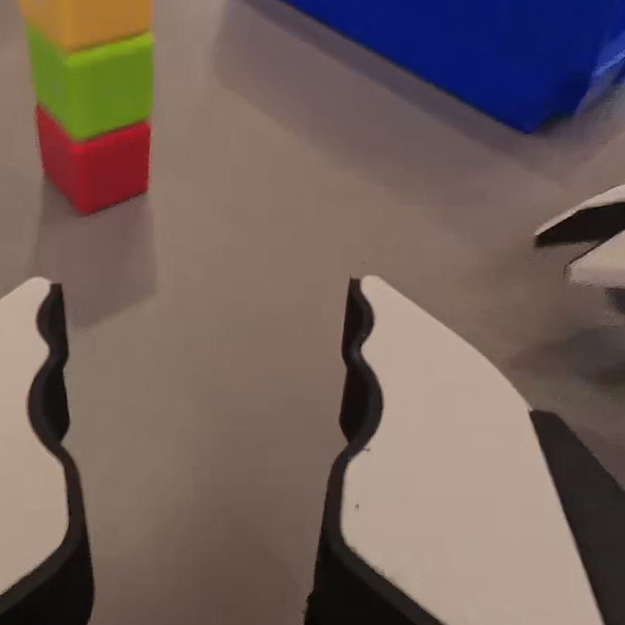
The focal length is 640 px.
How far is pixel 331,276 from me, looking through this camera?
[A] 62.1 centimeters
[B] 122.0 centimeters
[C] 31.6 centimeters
[C] 31.6 centimeters
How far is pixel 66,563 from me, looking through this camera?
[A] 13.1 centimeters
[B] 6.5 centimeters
[B] 6.5 centimeters
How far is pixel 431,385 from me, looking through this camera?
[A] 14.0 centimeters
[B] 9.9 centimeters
[B] 9.9 centimeters
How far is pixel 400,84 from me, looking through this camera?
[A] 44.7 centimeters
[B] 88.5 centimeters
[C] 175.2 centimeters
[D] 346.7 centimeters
[A] 44.7 centimeters
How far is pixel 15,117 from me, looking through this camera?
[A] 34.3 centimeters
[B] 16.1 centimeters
[A] 34.3 centimeters
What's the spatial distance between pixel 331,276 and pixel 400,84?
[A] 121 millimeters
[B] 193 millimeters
[B] 193 millimeters
